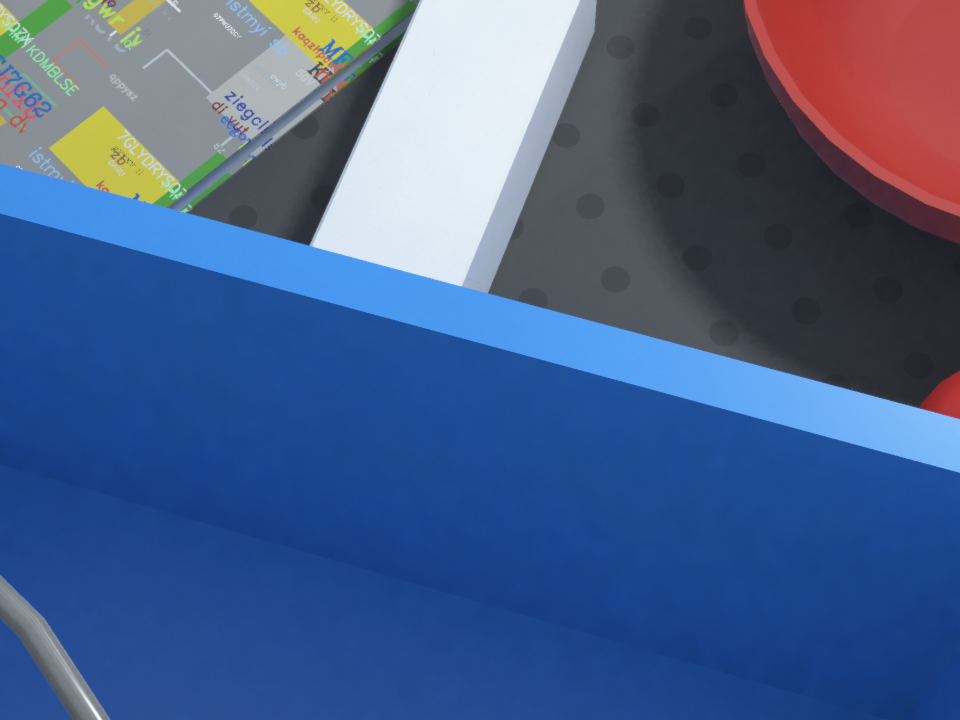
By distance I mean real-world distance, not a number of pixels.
measured distance the spot at pixel (717, 697) to the spot at pixel (323, 92) - 20.5 centimeters
measured distance the spot at pixel (511, 644) to the spot at pixel (252, 138) - 16.0 centimeters
measured distance the spot at pixel (79, 157) to the spot at pixel (298, 34) - 7.1 centimeters
range to the spot at pixel (8, 1) - 57.3 centimeters
